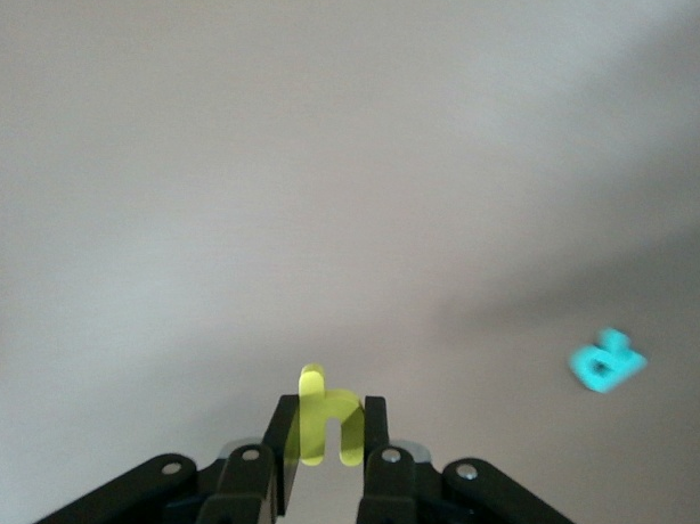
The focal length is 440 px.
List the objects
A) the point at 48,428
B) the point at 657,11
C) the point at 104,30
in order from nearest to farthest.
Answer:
the point at 657,11 < the point at 104,30 < the point at 48,428

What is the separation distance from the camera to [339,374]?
0.286m

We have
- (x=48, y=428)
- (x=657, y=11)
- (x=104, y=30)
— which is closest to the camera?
(x=657, y=11)

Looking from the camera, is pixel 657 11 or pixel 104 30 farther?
pixel 104 30

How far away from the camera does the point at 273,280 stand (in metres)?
0.287

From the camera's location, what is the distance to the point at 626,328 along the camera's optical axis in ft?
0.845

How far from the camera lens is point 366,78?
0.265 m

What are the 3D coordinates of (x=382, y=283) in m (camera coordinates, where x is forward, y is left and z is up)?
(0.276, -0.020, -0.013)

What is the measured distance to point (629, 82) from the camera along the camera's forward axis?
24.5cm

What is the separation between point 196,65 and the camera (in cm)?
28.0

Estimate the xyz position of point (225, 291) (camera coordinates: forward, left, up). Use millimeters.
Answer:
(292, 82, -19)

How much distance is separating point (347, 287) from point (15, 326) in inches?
9.55

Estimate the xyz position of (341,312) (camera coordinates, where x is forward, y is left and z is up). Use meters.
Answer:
(0.282, 0.005, -0.032)

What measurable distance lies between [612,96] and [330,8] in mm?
172

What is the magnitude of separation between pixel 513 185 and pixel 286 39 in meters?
0.163

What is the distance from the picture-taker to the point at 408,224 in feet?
0.888

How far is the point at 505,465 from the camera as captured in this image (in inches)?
10.88

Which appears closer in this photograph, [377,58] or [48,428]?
[377,58]

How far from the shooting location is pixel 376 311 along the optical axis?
0.914 feet

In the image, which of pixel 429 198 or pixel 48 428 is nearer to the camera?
pixel 429 198

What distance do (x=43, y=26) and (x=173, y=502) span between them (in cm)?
32.3

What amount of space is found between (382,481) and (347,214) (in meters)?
0.190

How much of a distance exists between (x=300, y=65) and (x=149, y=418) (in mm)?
258
